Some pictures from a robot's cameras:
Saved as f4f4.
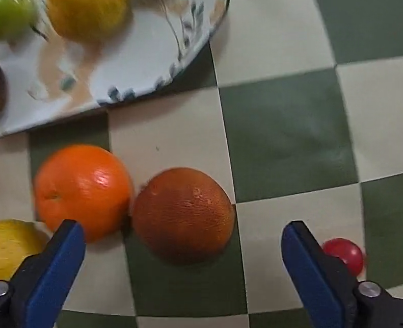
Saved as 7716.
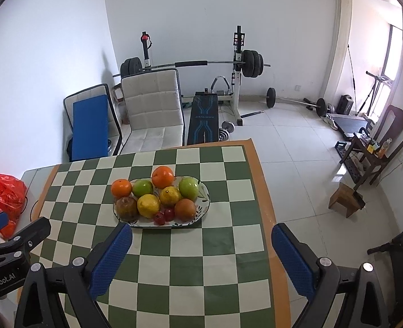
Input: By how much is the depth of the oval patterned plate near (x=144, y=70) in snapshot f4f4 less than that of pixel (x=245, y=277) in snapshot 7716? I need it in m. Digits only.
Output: 0.138
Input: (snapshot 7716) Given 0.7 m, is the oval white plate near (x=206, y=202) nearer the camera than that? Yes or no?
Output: yes
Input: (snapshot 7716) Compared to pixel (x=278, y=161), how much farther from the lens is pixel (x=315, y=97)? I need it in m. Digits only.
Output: 0.688
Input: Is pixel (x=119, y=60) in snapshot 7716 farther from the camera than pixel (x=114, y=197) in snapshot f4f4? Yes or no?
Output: yes
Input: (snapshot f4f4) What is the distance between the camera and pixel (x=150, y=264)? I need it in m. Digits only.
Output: 0.206
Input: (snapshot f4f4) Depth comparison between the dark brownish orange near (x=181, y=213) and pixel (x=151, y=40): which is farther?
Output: pixel (x=151, y=40)
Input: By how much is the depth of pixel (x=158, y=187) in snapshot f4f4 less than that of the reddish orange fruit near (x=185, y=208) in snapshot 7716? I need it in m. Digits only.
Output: 0.247
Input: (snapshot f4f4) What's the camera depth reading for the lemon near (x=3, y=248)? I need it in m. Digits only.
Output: 0.175
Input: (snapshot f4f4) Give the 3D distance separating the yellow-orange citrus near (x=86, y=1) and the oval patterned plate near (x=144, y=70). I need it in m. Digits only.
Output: 0.060
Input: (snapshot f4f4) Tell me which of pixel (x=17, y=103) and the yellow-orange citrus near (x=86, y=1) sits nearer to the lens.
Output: yellow-orange citrus near (x=86, y=1)
